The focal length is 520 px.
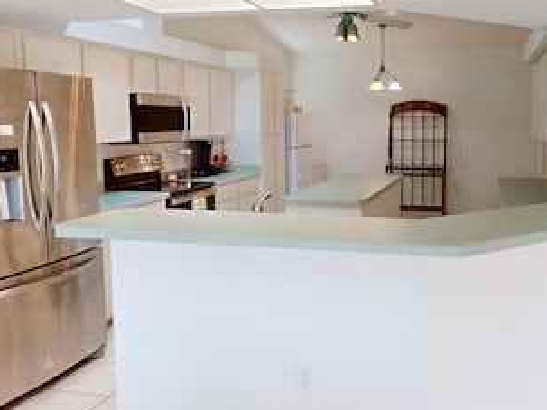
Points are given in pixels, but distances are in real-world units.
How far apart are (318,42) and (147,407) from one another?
5.93 metres

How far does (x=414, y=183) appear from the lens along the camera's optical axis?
7.32 m

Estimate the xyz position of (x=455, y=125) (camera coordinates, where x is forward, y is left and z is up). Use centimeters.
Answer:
(704, -261, 113)

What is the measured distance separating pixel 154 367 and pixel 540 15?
2.47 m

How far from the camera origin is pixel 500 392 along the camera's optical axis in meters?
2.11

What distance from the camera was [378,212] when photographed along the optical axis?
4.35 meters

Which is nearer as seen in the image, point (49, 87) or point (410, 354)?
point (410, 354)

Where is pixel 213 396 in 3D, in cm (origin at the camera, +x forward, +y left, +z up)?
(231, 22, -79)

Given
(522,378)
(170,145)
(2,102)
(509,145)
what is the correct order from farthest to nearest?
1. (509,145)
2. (170,145)
3. (2,102)
4. (522,378)

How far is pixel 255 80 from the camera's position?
603 centimetres

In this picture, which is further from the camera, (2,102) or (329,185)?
(329,185)

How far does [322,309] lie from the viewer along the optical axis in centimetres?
207

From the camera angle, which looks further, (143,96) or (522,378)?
(143,96)

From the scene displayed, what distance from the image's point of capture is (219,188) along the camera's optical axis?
5.21 meters

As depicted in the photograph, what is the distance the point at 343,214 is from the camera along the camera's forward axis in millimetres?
3844

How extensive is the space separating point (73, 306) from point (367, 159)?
528cm

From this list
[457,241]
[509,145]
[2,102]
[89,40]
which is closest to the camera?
[457,241]

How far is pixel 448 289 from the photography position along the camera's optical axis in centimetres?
193

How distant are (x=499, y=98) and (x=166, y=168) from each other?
4.45 metres

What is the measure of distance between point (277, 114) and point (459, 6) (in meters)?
4.34

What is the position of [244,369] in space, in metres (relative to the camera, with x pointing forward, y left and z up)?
(2.24, 0.10, -0.66)

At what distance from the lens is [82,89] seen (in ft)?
10.5

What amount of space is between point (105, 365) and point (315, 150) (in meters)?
5.10
